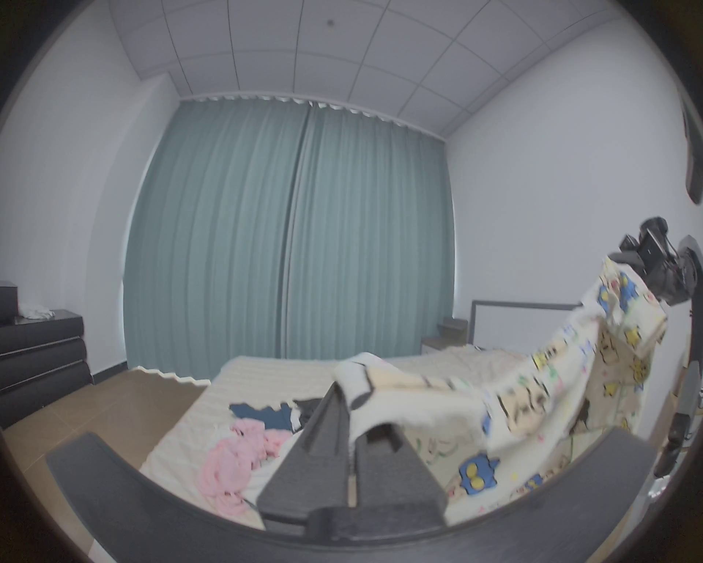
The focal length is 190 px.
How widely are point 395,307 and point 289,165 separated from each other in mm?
1611

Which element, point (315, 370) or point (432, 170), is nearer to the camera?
point (315, 370)

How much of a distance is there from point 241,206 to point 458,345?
2289 millimetres

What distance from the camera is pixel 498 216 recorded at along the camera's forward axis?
1376 millimetres

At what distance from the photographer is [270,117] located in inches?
57.20

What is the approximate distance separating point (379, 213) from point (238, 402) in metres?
1.73

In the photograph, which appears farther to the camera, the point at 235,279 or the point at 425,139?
the point at 425,139

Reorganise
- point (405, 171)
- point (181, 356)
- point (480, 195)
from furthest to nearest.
point (405, 171) > point (480, 195) > point (181, 356)

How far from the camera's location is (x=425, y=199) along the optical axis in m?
1.87

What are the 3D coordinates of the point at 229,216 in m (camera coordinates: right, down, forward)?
(-0.997, -0.539, 1.362)

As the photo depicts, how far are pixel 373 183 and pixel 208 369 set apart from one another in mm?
2242

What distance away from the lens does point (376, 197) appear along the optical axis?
1.71 meters

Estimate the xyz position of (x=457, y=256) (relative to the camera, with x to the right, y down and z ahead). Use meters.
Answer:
(1.185, -0.268, 1.906)

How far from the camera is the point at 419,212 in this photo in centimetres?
183.6

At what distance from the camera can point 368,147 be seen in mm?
1717

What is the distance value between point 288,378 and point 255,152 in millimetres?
1841

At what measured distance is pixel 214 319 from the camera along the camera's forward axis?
4.316 feet

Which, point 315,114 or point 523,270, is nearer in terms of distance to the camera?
point 523,270

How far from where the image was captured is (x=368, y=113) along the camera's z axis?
68.23 inches

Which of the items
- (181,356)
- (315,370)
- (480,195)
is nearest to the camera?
(315,370)

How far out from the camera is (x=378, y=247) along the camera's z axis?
1.69 m

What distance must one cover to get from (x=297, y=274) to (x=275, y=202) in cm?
63.7

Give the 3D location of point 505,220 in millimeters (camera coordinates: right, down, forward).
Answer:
(1350, -526, 1313)
